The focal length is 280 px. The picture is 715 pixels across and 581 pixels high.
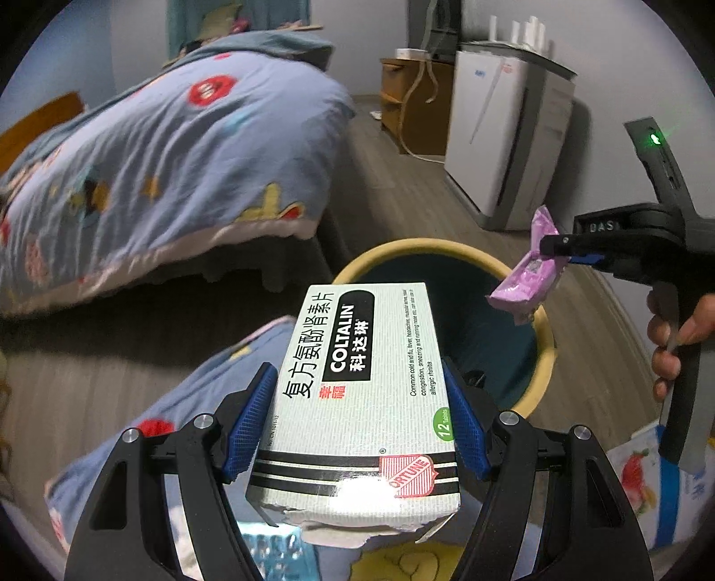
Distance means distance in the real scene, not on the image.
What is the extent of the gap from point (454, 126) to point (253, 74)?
2.646 feet

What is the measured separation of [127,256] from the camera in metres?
0.350

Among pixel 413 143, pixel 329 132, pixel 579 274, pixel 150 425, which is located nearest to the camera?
pixel 150 425

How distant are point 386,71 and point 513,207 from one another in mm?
1071

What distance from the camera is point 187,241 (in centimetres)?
31.4

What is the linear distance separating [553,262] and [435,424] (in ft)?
0.649

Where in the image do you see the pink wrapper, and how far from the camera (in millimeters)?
(527, 282), 218 millimeters

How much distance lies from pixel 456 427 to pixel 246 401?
0.245ft

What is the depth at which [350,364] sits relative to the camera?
11.4cm

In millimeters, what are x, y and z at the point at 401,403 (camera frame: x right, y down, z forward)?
(16, 40, 95)

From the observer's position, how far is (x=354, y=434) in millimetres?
87

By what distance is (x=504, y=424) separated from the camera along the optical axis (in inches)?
2.59

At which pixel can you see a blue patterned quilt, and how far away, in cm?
[157,157], 29.3 cm

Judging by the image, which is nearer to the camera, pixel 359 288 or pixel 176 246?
pixel 359 288

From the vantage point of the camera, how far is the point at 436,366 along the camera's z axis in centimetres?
10.7

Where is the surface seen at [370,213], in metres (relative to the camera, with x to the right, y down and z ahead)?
(0.040, -0.266, 0.872)

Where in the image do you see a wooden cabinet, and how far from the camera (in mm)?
[416,98], 997 mm

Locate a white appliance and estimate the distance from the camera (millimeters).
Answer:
(505,134), 583 millimeters

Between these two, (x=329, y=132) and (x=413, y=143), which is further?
(x=413, y=143)

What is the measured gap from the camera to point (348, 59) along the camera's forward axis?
6.556 feet

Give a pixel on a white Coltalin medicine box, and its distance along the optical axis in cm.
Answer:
[358, 393], 10.1 cm

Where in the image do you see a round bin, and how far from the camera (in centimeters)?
(543, 358), 24.0 centimeters

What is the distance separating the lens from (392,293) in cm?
15.4
